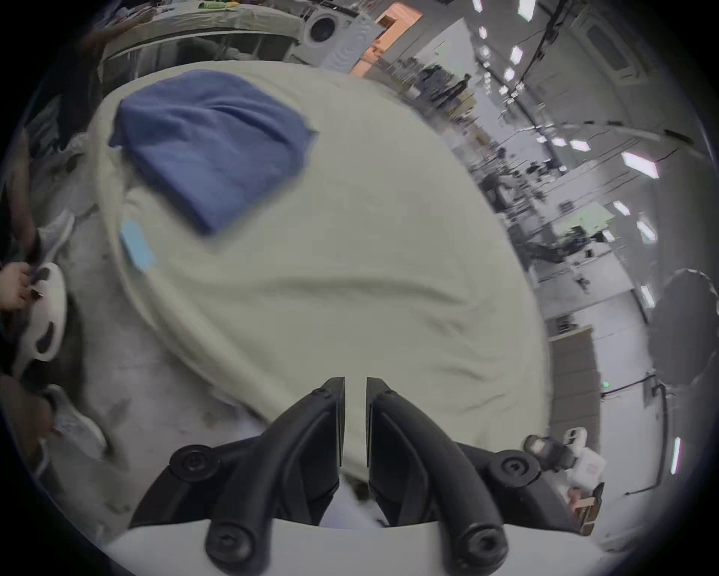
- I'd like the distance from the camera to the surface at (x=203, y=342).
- 12.6 cm.
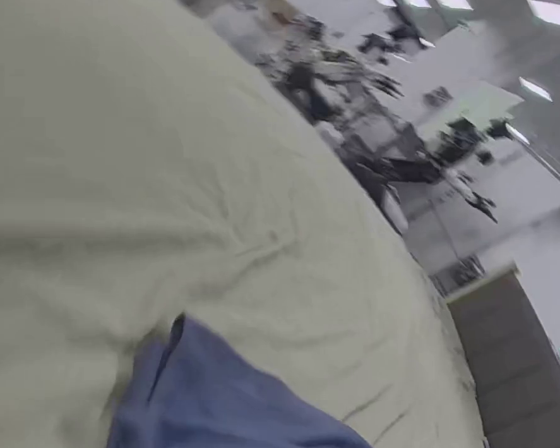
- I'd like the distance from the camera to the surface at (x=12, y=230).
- 16.7 cm.
